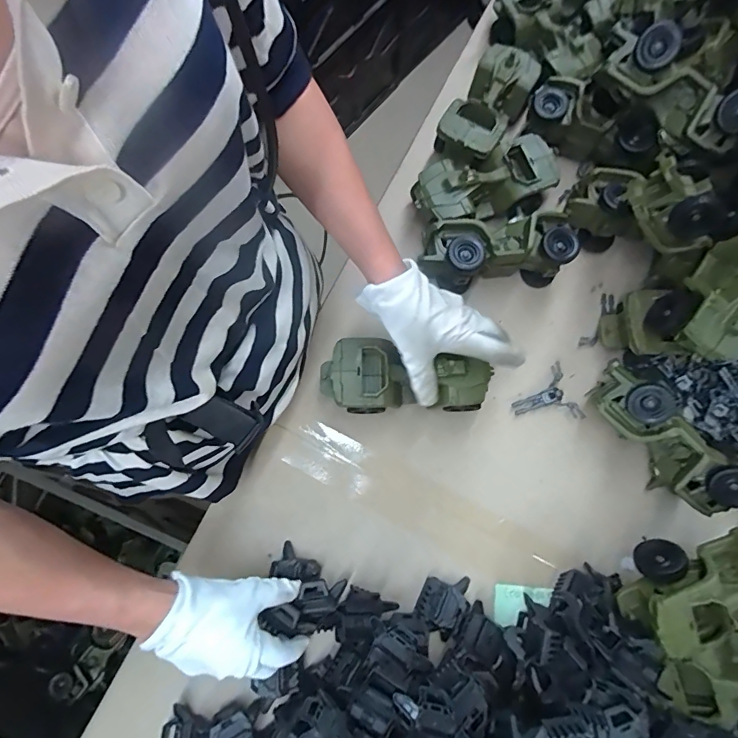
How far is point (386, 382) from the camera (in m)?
0.47
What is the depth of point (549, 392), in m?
0.55
